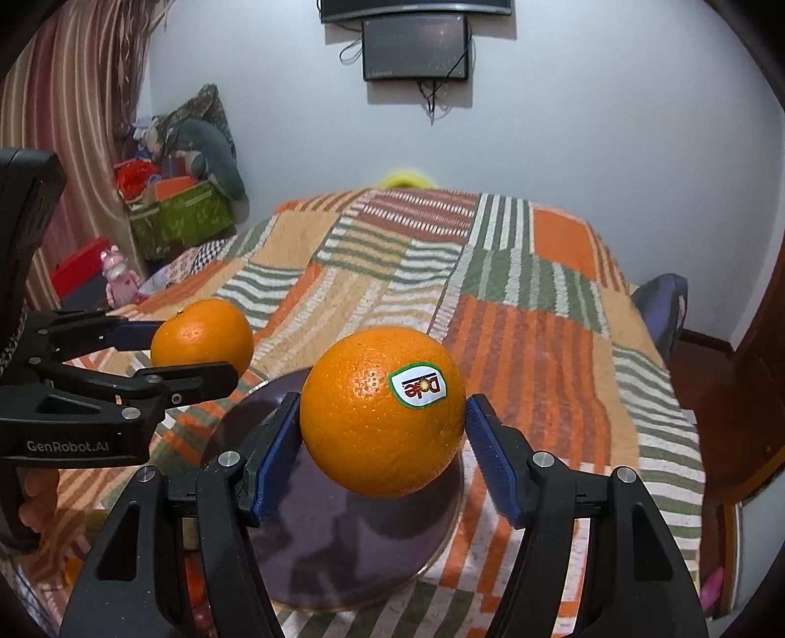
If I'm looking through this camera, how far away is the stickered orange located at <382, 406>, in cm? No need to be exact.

Approx. 9 centimetres

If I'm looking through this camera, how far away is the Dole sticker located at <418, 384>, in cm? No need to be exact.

Approx. 10 centimetres

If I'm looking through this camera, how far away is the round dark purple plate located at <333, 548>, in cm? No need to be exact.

Approx. 15 centimetres

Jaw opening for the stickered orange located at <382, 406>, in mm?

Approx. 59 millimetres

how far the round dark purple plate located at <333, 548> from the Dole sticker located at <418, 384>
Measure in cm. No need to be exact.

Approx. 14 centimetres

